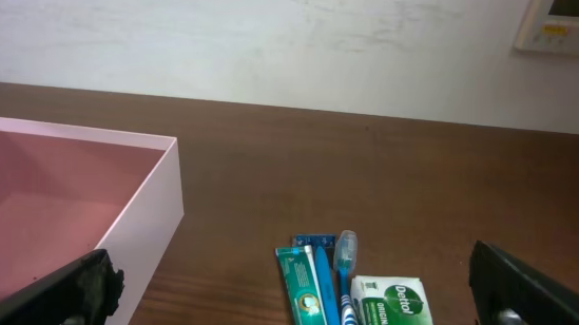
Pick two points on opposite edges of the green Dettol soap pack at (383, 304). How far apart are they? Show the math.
Actual size ~ 5.2 cm
Opposite edges: (354, 304), (427, 304)
Size in the image = 427 - 354 = 73 px
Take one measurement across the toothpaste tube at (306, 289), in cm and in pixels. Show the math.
Actual size ~ 2.3 cm
Opposite edges: (288, 293), (317, 287)
Size in the image = sqrt((317 - 288)**2 + (293 - 287)**2) = 30 px
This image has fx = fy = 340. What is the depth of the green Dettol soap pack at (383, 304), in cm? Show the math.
Depth = focal length * actual size / size in the image = 340 * 5.2 / 73 = 24.2 cm
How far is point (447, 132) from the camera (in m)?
0.59
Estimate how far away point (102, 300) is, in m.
0.09
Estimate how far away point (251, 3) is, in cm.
55.6
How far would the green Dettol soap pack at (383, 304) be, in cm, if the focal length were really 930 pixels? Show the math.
Depth = focal length * actual size / size in the image = 930 * 5.2 / 73 = 66.2 cm
